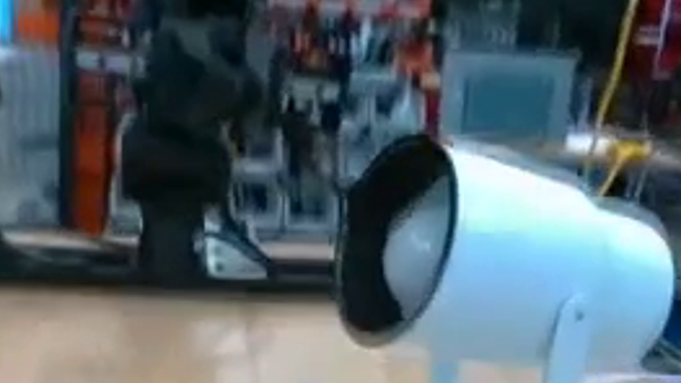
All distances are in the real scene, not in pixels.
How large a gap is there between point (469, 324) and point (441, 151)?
96 mm

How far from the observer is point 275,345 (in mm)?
622

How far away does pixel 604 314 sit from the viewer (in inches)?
16.82

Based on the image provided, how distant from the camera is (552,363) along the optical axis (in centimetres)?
42.0

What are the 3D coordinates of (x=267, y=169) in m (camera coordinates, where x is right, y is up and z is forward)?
(-0.209, 0.057, 2.348)

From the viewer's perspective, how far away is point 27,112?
8.809 ft

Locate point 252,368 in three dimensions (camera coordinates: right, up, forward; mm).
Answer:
(-63, -125, 579)

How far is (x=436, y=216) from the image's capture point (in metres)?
0.450

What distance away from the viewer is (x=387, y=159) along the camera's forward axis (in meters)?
0.473

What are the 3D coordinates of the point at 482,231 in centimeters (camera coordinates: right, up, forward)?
(6.3, -1.9, 39.2)

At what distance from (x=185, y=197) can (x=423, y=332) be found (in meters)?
0.345

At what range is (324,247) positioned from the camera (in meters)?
0.830

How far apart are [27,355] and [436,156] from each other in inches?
12.34

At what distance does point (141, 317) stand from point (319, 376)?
165 millimetres

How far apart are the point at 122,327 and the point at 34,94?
2228 millimetres

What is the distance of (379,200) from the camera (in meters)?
0.480

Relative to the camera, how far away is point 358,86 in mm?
2324
